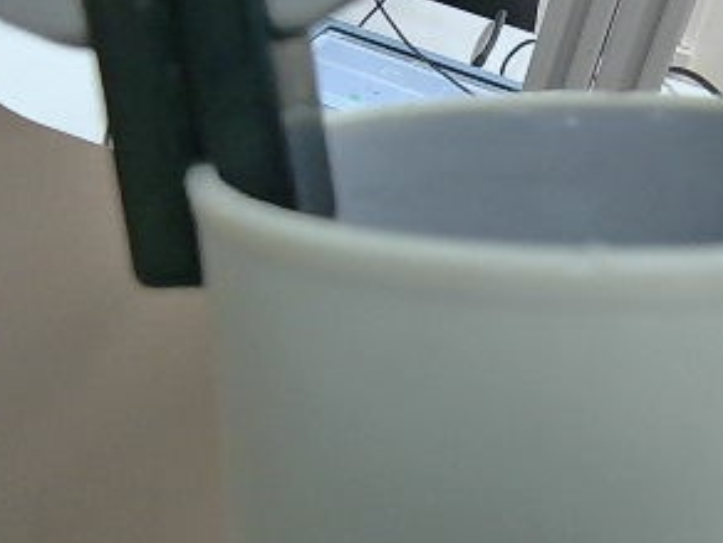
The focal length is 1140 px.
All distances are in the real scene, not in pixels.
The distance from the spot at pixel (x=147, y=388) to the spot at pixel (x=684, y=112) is 0.38 m.
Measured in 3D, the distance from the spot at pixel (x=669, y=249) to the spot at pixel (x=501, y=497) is 0.08 m.
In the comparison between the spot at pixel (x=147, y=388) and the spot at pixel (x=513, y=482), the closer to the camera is the spot at pixel (x=513, y=482).
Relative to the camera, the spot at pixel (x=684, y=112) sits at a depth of 0.16 m.
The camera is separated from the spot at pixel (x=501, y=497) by 0.09 m.
